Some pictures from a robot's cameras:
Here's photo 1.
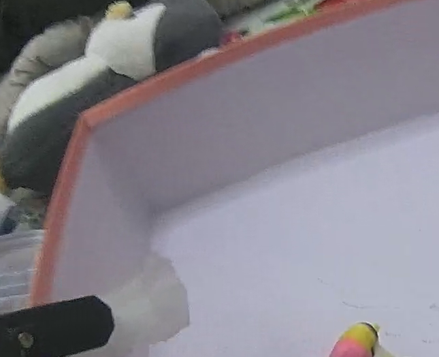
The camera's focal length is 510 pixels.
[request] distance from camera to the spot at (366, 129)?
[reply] 401mm.
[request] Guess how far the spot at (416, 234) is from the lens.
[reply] 318mm.
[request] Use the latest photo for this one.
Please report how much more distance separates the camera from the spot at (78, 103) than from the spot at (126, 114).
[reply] 102mm.
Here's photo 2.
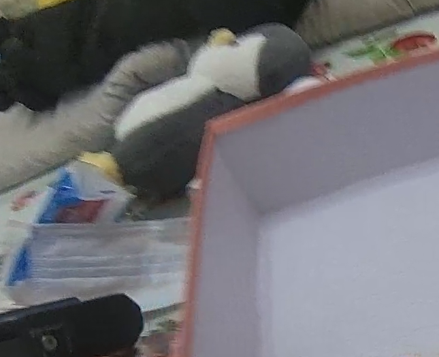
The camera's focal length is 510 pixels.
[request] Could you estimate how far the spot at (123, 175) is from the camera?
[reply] 549mm.
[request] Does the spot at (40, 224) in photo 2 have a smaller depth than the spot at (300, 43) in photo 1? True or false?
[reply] False.
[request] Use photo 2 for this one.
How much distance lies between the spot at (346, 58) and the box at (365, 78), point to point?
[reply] 294mm.
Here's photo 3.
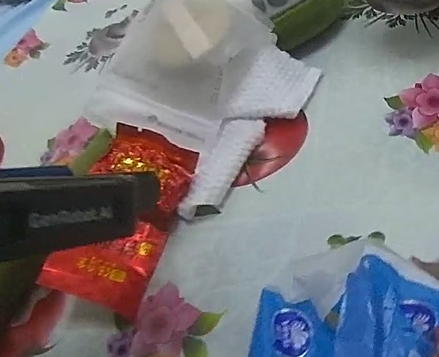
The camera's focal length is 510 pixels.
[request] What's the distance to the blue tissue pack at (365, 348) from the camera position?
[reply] 120mm.
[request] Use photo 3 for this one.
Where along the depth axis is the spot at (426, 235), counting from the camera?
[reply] 214mm.
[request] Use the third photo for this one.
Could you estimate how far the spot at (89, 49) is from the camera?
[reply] 454mm.
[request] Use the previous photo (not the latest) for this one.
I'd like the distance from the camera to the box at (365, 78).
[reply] 430mm.
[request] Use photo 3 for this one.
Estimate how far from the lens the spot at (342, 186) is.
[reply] 250mm.
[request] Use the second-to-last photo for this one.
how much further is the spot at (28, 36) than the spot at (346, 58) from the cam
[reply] 177mm.
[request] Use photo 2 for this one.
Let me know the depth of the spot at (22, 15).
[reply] 2008mm.
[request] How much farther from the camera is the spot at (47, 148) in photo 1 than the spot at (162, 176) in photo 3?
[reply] 194mm.
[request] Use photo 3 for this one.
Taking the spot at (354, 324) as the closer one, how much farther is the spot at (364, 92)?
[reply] 163mm.
